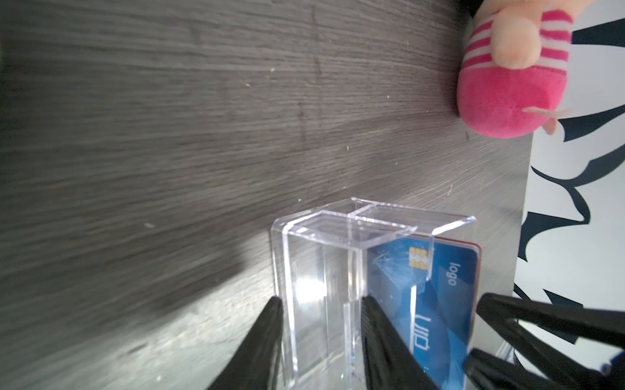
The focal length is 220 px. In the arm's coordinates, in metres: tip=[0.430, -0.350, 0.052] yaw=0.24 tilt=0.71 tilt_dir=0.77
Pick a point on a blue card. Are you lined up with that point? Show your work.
Blue card: at (440, 304)
Spot straight below the gripper: (278, 278)
Gap right in the picture ≈ 0.060 m
Gap up in the picture ≈ -0.007 m
Picture right, in the arm's axes = (cos(yaw), sin(yaw)) = (cos(0.24), sin(0.24)) = (0.971, 0.238)
Picture up, in the arm's axes = (-sin(yaw), cos(yaw)) = (-0.238, 0.971)
Move = gap right × picture right + gap up × picture up = 0.060 × (0.971, 0.238) + (-0.007) × (-0.238, 0.971) = (0.060, 0.007) m
Goal = tip + move = (0.430, -0.350) + (0.060, 0.007) = (0.490, -0.343) m
Distance to move = √(0.060² + 0.007²) = 0.060 m
Lined up (within 0.02 m)? 0.060 ≥ 0.02, so no
